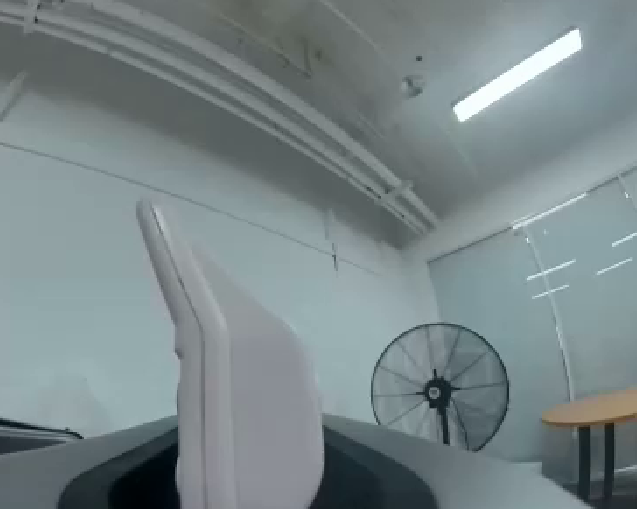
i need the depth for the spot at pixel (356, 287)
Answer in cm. Approximately 226.0 cm.
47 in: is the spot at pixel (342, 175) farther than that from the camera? Yes.
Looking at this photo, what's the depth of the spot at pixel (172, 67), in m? Approximately 1.157 m.
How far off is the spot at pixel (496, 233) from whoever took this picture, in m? Approximately 2.614 m.
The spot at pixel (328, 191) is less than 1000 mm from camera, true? No.
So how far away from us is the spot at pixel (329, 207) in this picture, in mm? Approximately 2495 mm.
